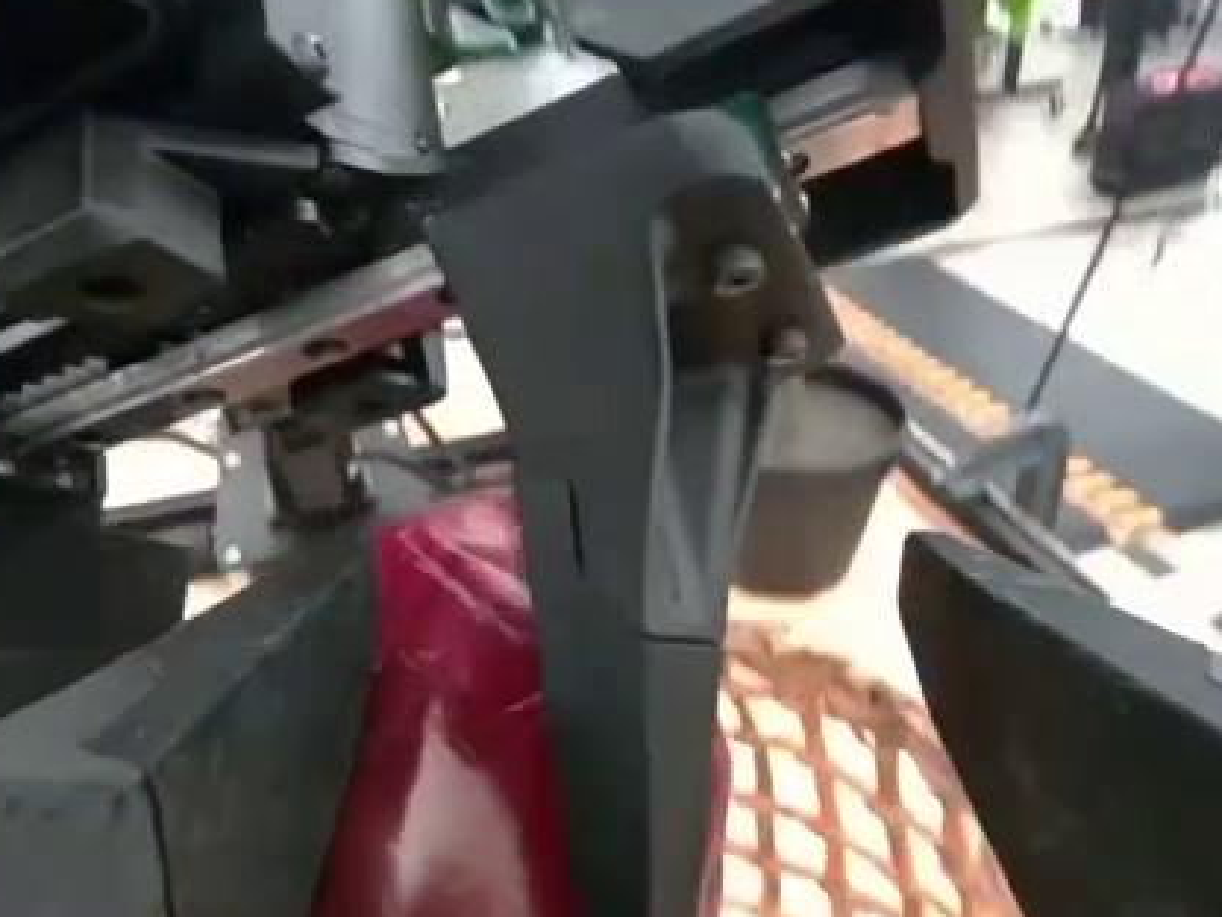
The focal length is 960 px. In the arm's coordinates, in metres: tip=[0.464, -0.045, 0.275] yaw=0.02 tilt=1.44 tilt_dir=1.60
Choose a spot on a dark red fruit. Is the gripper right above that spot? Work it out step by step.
Dark red fruit: pixel (453, 692)
Spot straight below the gripper: (653, 567)
Gap right in the picture ≈ -0.022 m
Gap up in the picture ≈ -0.013 m
Picture right, in the arm's axes = (cos(yaw), sin(yaw)) = (cos(0.02), sin(0.02)) = (1.000, 0.020)
Picture up, in the arm's axes = (-sin(yaw), cos(yaw)) = (-0.020, 1.000)
Move = gap right × picture right + gap up × picture up = -0.022 × (1.000, 0.020) + (-0.013) × (-0.020, 1.000) = (-0.022, -0.013) m
New position = tip + move = (0.464, -0.045) + (-0.022, -0.013) = (0.442, -0.058) m
Distance to move = √((-0.022)² + (-0.013)²) = 0.026 m
Lined up (within 0.02 m)? 0.026 ≥ 0.02, so no
